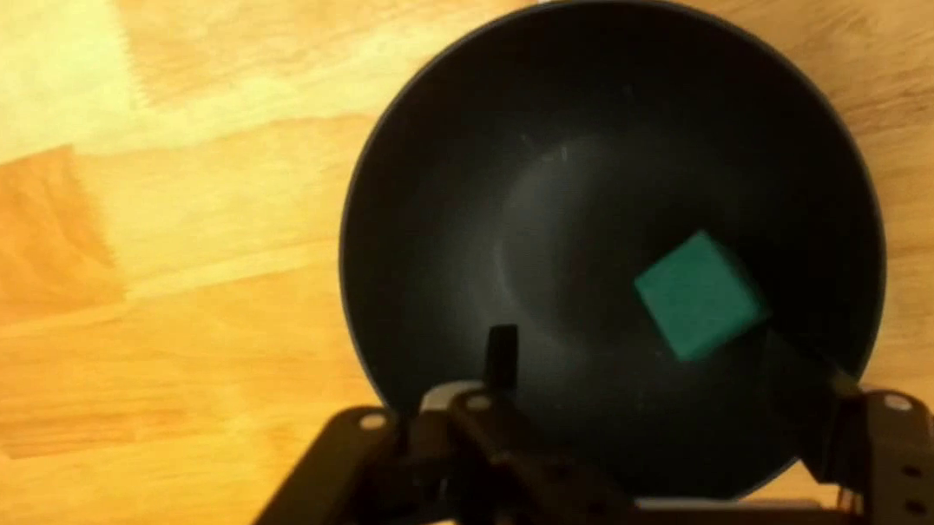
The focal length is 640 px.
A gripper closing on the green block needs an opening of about 0.035 meters.
